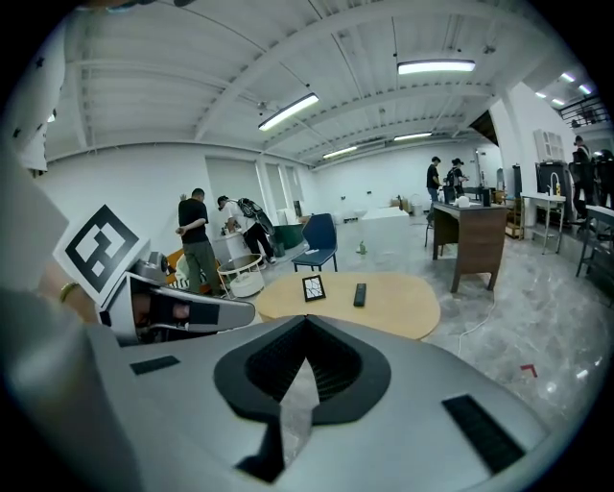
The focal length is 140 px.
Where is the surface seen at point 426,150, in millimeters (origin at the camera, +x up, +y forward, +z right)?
(3304, 3673, 4218)

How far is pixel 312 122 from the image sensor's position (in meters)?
2.67

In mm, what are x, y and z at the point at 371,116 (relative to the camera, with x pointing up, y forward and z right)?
(3233, 2770, 1647)

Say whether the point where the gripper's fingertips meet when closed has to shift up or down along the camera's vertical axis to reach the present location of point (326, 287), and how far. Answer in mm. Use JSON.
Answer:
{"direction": "down", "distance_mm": 206}

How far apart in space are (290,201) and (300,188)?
2.559 feet

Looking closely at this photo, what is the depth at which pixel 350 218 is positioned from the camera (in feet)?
18.62

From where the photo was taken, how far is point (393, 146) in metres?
4.02

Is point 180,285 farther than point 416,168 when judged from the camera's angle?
No

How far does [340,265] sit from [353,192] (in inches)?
163.16

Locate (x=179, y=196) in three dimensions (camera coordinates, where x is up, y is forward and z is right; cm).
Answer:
(81.3, 192.9, -217.5)

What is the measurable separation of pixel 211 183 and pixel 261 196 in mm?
1462

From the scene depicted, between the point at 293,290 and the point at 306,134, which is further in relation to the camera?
the point at 306,134

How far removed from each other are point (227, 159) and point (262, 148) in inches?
41.31

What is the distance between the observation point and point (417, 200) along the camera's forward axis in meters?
4.35

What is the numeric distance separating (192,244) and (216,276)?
525mm

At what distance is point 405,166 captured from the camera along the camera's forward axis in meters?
4.21

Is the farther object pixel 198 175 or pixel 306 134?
pixel 306 134

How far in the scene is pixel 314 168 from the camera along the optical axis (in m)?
5.31

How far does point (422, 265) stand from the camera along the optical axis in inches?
59.98

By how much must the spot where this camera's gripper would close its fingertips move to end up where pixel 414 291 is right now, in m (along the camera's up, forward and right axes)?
(-0.180, 0.482, 0.534)

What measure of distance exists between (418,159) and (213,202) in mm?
6350

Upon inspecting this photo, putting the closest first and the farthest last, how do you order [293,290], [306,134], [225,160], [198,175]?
1. [293,290]
2. [198,175]
3. [225,160]
4. [306,134]

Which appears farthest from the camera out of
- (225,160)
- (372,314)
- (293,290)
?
(225,160)

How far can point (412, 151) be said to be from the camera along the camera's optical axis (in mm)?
3928

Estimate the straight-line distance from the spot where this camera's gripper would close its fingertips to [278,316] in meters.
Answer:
0.65

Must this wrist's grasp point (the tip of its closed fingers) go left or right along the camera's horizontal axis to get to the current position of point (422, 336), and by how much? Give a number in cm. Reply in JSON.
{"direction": "right", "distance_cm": 40.8}

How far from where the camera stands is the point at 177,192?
1879 millimetres
